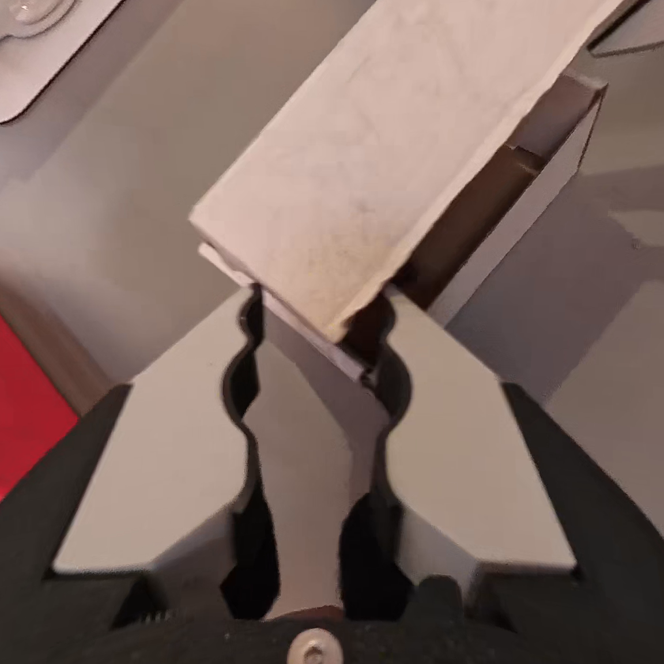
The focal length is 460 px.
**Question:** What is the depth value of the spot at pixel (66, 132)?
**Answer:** 36.1 cm

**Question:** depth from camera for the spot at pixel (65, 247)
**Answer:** 32.3 cm

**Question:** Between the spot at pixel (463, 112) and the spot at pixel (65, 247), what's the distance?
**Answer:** 29.8 cm

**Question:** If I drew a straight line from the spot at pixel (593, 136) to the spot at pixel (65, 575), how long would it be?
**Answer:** 28.0 cm

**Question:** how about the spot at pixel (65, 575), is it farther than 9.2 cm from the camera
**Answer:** no

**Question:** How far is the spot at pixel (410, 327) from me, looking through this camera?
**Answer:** 11.3 cm

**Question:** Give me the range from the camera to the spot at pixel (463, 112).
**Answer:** 12.5 cm

